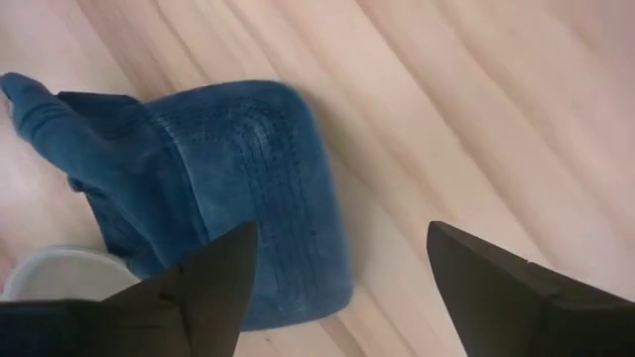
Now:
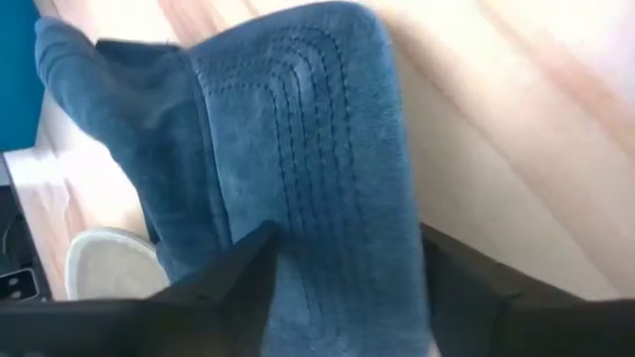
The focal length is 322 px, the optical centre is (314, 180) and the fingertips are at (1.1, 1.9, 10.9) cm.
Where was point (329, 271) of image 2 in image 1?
[291, 255]
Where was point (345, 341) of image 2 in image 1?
[303, 298]
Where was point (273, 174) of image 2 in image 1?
[246, 200]
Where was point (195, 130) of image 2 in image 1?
[173, 171]
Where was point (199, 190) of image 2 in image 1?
[183, 216]
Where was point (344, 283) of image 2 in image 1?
[301, 261]
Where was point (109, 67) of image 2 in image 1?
[89, 123]
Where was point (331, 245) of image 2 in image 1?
[292, 239]
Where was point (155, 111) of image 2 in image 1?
[138, 160]
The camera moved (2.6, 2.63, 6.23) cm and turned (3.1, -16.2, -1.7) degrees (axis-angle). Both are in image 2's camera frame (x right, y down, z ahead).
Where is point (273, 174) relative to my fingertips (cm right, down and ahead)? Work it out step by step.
Same point in image 1: (246, 200)
Lens distortion: small
With the camera's turn undone = (246, 200) rotated by (-3.1, 16.2, 1.7) degrees = (337, 216)
Parallax in x = 337 - 273 = 64 px
Pixels from centre = 337 - 314 = 23 px
Depth = (focal length * move right - pixels from centre * move ahead) / parallax = (322 * 2.6 - 23 * 6.23) / 64 = (837.2 - 143.29) / 64 = 693.91 / 64 = 10.8 cm
Right of the camera = (x - centre x) * depth / focal length = (273 - 314) * 10.8 / 322 = -1.4 cm
Down from the camera = (y - centre y) * depth / focal length = (174 - 180) * 10.8 / 322 = -0.2 cm
From the fingertips = (right, down, depth) - fingertips = (-1.4, -0.2, 10.8) - (1.1, 1.9, 10.9) = (-2.5, -2.1, -0.1) cm
Would closing now pinch that exact spot? no
